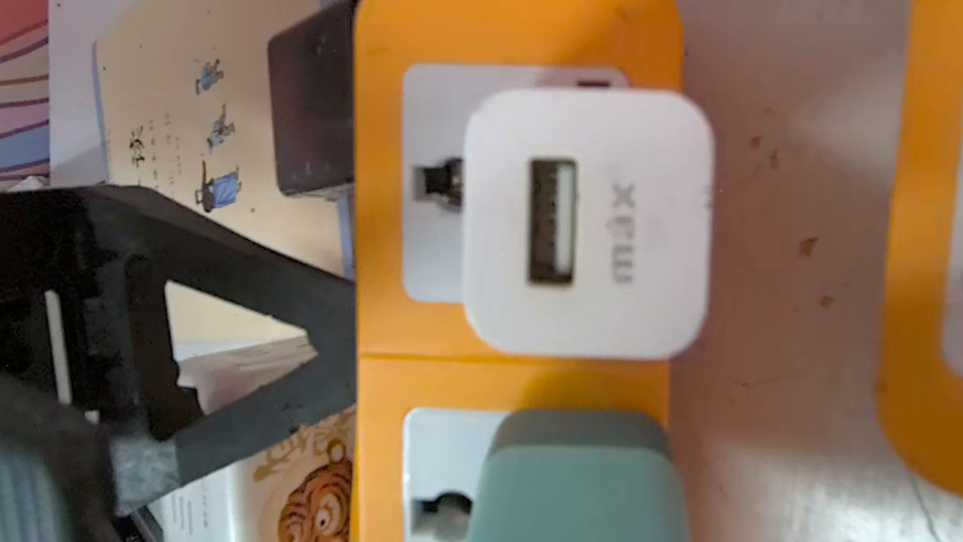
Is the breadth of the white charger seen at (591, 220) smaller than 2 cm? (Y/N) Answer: N
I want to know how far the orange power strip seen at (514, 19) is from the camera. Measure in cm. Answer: Around 11.3 cm
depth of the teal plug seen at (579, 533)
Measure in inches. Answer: Around 3.3 in
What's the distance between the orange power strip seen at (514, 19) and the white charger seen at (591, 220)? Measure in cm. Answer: Around 3.5 cm
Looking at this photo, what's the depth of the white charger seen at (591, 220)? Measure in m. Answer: Around 0.095 m
